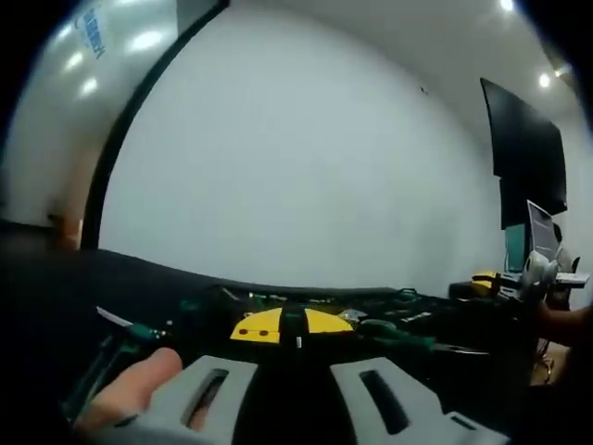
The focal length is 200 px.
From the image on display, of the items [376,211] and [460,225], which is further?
[460,225]

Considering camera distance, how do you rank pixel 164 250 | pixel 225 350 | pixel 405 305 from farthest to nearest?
pixel 164 250 → pixel 405 305 → pixel 225 350

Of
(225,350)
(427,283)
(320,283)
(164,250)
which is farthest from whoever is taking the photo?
(427,283)

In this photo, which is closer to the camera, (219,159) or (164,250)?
(164,250)

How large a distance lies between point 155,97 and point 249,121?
17.09 inches

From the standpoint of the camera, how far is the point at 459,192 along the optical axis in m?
1.161

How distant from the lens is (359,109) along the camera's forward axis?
84.4 centimetres

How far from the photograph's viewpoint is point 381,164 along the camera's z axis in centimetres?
85.5

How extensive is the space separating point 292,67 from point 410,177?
2.757ft

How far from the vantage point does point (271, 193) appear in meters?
0.655

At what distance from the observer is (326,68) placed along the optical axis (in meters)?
0.803

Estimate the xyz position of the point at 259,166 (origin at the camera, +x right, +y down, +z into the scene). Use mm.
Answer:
(-138, -191, 647)

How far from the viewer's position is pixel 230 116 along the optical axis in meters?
0.616

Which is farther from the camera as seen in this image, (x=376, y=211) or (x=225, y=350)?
(x=376, y=211)

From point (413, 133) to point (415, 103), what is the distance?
36.7cm

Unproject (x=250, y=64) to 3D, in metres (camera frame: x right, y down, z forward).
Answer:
(-0.223, -0.711, 0.655)

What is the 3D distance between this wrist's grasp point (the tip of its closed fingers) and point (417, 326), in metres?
0.243

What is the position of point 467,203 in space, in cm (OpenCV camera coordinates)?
(143.8, -15.9, 122.4)

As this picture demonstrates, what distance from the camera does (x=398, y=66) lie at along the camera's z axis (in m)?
1.099

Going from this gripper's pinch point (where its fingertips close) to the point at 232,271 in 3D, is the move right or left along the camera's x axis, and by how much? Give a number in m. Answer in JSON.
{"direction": "left", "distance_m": 0.215}

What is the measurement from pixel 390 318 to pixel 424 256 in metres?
0.848

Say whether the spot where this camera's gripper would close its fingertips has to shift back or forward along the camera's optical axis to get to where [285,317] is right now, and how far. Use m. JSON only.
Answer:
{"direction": "back", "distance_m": 0.029}

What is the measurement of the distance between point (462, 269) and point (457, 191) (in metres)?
0.619

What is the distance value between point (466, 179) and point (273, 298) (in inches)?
74.22

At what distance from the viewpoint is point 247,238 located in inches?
24.29

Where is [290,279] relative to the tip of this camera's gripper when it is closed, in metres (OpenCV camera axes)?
(-0.030, 0.148, 0.534)

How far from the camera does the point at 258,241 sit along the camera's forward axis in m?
0.628
